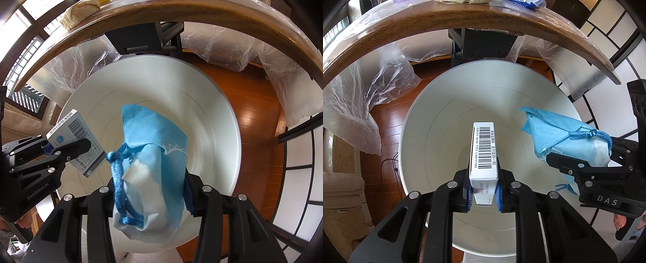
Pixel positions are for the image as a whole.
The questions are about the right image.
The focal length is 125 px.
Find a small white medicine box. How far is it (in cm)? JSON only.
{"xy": [483, 153], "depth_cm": 8.0}
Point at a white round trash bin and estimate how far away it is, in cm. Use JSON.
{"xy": [436, 129], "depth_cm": 18.3}
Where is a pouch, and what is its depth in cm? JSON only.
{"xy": [561, 137], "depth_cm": 11.6}
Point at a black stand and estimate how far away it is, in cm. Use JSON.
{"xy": [482, 44], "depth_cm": 14.3}
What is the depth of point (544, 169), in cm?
21.8
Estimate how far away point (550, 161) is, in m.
0.12
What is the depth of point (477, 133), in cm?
9.3
